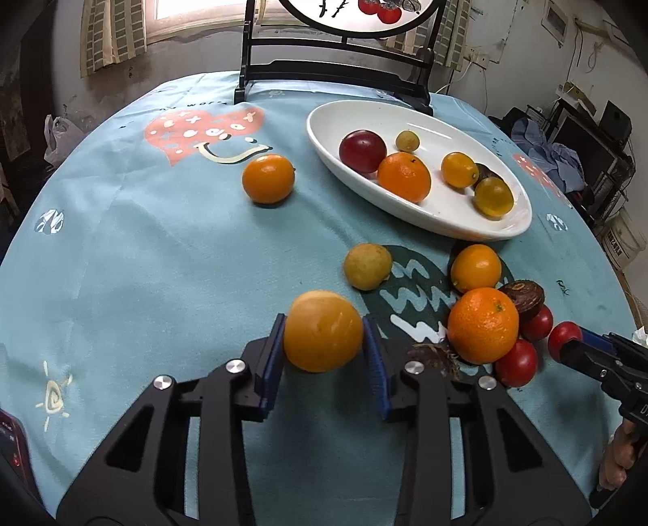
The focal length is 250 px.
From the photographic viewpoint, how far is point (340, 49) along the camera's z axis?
328 mm

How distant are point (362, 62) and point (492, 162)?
893 mm

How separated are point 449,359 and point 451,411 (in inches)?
1.93

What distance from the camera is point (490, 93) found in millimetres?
895

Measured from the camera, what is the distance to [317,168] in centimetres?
21.6

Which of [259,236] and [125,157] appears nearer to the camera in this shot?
[259,236]

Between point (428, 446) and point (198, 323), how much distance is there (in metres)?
0.119

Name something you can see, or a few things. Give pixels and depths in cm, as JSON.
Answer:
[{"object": "white oval dish", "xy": [409, 219], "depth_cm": 16.1}, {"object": "small yellow-green fruit", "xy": [407, 141], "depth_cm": 24.3}, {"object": "yellowish round fruit", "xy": [367, 266], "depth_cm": 13.6}, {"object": "brown fruit", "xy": [523, 298], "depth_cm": 12.3}, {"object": "dark red plum", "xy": [363, 151], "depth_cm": 18.5}, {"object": "pale orange fruit", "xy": [323, 331], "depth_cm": 9.7}]

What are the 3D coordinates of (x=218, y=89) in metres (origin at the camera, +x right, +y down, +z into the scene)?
(-0.204, -0.324, 0.371)

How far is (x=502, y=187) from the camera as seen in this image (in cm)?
18.3

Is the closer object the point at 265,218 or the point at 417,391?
the point at 417,391

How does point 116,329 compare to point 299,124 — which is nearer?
point 116,329

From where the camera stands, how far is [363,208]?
0.189 metres

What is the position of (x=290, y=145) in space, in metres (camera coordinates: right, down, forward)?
(-0.035, -0.115, 0.238)

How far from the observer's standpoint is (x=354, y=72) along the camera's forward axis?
1.223 ft

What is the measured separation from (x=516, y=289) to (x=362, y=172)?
0.496 feet

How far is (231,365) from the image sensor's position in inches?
3.03

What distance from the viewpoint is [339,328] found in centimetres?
9.9
